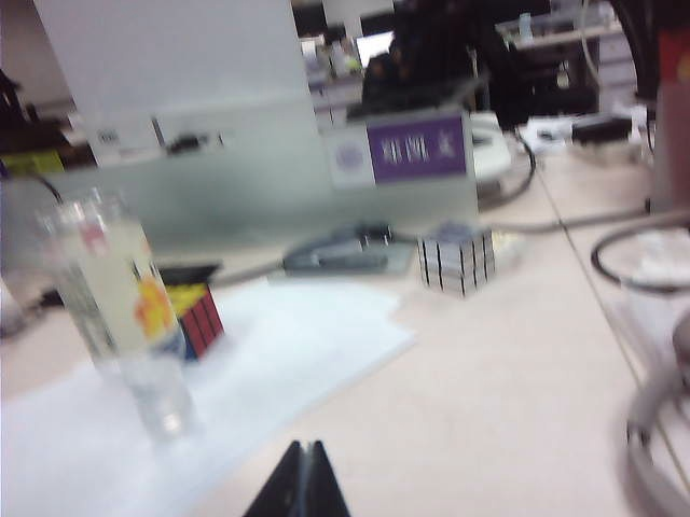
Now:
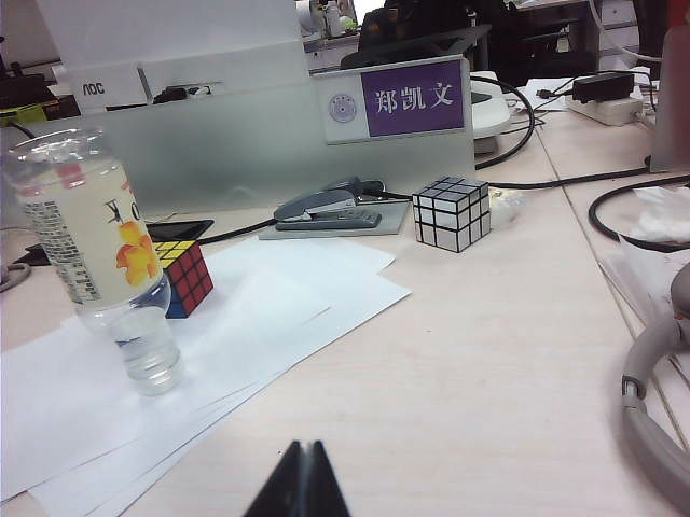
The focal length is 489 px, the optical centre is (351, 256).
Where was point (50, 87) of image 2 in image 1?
[66, 136]
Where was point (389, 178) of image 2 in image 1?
[395, 219]
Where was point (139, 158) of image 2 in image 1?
[153, 204]
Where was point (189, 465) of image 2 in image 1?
[200, 515]
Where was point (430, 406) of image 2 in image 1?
[438, 454]
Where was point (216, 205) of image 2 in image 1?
[226, 246]
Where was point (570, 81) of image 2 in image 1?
[569, 123]
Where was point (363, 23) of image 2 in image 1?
[368, 67]
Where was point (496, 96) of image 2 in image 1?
[497, 139]
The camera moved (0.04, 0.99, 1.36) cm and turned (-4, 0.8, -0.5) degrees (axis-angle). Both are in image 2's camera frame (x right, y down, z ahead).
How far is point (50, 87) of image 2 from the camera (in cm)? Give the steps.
Same point in image 1: (66, 136)
Lens distortion: small
Without the rotation = (66, 136) rotated by (4, -0.8, 0.5) degrees = (52, 95)
Shift in y = 95 - 87 = 8 px, too small to triangulate
Depth by eye ≈ 102.7 cm
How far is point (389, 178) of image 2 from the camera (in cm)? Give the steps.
Same point in image 1: (395, 219)
Lens distortion: small
Without the rotation = (395, 219) rotated by (4, -0.8, 0.5) degrees = (389, 185)
Shift in y = 185 - 178 = 7 px, too small to triangulate
Depth by eye ≈ 66.3 cm
